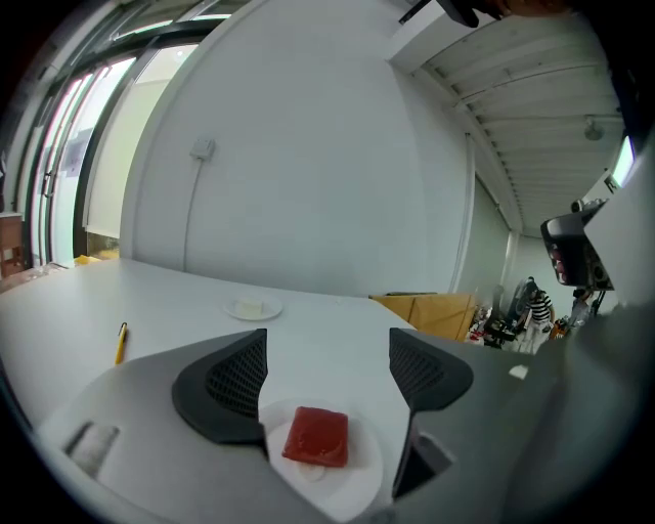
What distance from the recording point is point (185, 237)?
48.0 centimetres

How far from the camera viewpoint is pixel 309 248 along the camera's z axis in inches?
26.43

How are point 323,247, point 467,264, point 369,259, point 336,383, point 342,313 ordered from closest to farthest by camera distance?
point 336,383 < point 342,313 < point 323,247 < point 369,259 < point 467,264

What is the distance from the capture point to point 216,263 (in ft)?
1.787

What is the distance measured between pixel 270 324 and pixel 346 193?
61.3 cm

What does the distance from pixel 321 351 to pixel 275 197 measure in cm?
56.5

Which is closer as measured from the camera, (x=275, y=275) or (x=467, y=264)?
(x=275, y=275)

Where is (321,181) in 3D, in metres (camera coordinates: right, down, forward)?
(-0.034, -0.336, 0.632)

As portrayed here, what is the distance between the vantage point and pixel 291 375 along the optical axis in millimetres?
212

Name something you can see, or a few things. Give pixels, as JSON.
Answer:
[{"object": "small white plate", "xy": [363, 483]}]

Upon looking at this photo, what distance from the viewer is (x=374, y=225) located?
767 millimetres

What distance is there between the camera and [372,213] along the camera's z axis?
2.457 feet

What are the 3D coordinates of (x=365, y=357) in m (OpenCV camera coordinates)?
(0.075, 0.207, 0.287)

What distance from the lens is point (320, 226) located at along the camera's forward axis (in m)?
0.671

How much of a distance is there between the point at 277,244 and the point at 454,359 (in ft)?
2.108

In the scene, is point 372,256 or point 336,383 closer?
point 336,383

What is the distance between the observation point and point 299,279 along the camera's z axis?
2.229 feet

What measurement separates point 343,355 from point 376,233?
63.2 cm
